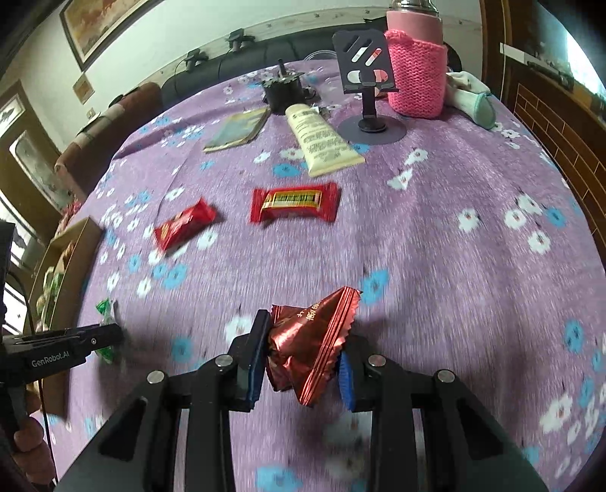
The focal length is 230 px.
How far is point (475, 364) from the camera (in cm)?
9.1
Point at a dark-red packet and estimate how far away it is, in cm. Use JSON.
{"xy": [186, 224], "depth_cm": 19.0}
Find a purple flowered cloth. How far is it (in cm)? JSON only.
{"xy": [461, 234], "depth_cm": 13.2}
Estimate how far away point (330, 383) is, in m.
0.111
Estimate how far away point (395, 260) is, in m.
0.139
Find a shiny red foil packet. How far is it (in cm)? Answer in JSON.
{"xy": [306, 337], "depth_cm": 9.1}
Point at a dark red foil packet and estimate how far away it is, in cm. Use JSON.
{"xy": [314, 200], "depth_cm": 16.7}
